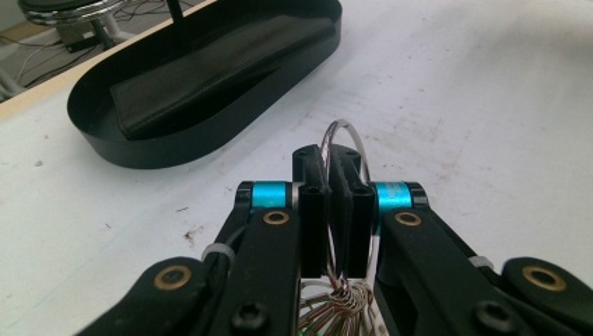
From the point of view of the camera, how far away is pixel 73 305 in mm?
168

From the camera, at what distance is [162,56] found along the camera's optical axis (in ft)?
1.066

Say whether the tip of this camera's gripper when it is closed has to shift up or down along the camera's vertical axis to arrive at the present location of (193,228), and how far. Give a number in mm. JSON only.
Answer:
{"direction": "down", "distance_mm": 32}

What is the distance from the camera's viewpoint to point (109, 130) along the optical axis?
263 millimetres

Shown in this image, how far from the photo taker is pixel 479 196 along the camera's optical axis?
19.5cm

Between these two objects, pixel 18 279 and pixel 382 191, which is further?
pixel 18 279

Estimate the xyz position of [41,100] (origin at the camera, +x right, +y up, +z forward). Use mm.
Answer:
(-258, 69, 304)

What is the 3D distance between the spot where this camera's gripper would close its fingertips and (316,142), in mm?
128

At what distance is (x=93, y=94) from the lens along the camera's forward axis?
274 mm

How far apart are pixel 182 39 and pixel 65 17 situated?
0.766 m

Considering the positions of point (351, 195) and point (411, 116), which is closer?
point (351, 195)

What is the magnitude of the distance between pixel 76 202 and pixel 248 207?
0.201 m

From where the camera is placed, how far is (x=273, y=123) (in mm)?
255

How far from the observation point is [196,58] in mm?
279

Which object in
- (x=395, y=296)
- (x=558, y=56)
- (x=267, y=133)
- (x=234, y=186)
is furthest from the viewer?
(x=558, y=56)

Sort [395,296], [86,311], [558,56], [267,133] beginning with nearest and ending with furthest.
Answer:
[395,296], [86,311], [267,133], [558,56]

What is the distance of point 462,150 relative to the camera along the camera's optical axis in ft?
0.728

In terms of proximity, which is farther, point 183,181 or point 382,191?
point 183,181

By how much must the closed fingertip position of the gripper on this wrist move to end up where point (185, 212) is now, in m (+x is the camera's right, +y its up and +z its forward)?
(-0.084, -0.022, 0.090)

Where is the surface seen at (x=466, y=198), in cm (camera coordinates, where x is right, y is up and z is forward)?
(11.0, -1.9, 19.6)

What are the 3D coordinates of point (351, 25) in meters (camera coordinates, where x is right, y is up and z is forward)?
(0.065, 0.168, 0.358)

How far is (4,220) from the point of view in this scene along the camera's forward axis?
21.0 cm

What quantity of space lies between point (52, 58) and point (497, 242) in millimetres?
2256

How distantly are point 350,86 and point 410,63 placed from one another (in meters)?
0.071

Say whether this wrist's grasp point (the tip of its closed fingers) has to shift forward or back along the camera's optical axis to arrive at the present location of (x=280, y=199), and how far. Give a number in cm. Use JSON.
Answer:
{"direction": "back", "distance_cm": 3.5}

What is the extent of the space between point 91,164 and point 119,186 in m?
0.040

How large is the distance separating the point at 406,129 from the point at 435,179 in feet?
0.170
